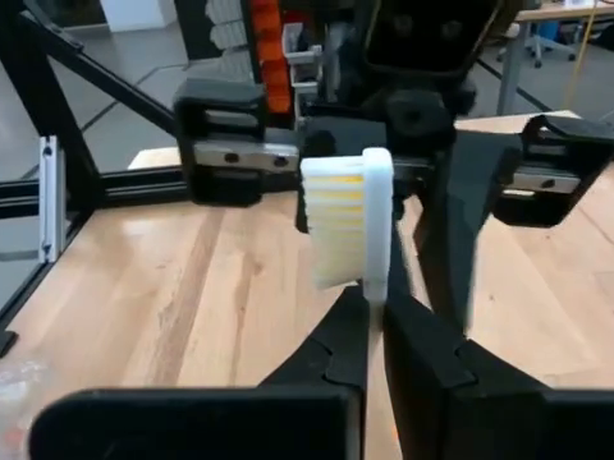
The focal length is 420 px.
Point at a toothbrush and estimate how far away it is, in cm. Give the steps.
Position in the image: (346, 180)
Edge pixels: (316, 255), (389, 247)
Size in pixels = √((389 - 316)² + (255 - 247)²) = 73 px
True size ≈ 1.6 cm
Depth = focal length · true size / size in pixels = 420 · 1.6 / 73 = 9.2 cm
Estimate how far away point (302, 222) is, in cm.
18.6
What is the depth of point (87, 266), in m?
0.46
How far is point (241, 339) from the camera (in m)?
0.36
